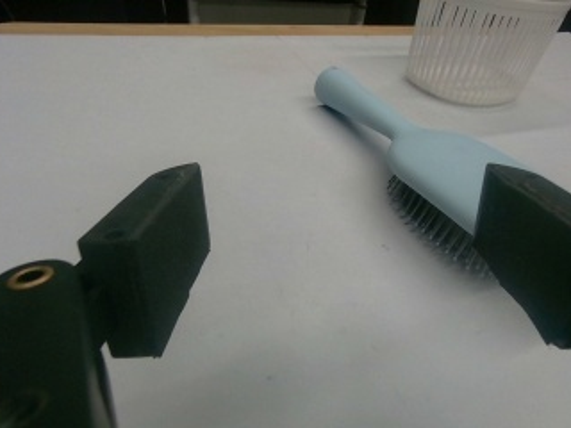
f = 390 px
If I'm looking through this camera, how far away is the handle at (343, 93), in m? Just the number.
0.295
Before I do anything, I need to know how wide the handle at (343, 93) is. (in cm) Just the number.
2.2
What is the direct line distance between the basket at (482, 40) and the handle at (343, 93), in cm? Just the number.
13.5
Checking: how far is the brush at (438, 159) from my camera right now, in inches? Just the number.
8.6
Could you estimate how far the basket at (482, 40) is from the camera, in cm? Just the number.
32.5
